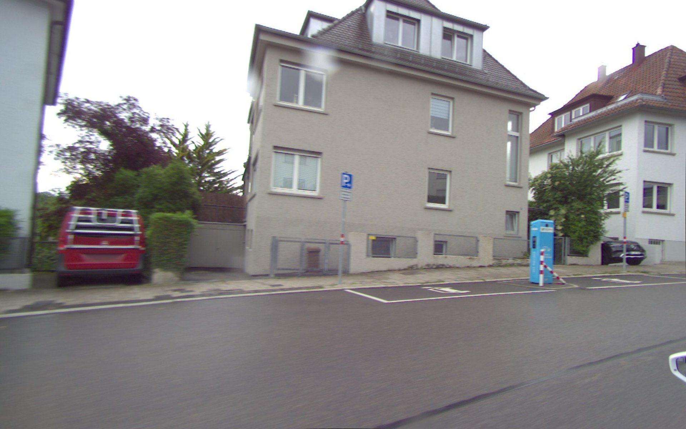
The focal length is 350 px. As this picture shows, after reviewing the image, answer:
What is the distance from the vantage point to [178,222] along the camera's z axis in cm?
940

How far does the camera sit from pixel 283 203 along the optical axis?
12.4 metres

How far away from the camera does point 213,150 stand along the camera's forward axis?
28.5 metres

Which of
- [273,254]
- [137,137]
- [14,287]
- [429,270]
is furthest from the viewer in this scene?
[137,137]

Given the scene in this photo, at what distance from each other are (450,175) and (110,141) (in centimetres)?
1671

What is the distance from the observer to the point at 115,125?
627 inches

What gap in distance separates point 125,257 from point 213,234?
10296 mm

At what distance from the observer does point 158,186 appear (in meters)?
14.9

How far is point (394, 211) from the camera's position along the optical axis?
45.6 feet

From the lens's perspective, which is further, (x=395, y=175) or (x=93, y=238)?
(x=395, y=175)

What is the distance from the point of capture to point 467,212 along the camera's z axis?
15.1m

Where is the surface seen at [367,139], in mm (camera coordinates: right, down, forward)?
(835, -2886, 13611)

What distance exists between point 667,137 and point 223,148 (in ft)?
94.5

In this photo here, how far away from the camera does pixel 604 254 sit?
630 inches

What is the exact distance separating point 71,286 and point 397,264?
940 cm

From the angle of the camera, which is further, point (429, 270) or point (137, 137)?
point (137, 137)

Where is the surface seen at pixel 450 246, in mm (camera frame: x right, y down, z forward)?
(4353, 1191, 14659)

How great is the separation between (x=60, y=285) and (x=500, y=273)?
40.1ft

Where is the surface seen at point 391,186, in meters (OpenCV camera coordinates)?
(1.78, -1.14, 13.83)

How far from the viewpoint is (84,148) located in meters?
18.9

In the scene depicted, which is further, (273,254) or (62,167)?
(62,167)

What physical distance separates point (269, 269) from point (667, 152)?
69.0 feet

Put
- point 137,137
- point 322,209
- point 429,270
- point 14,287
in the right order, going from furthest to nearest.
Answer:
1. point 137,137
2. point 322,209
3. point 429,270
4. point 14,287
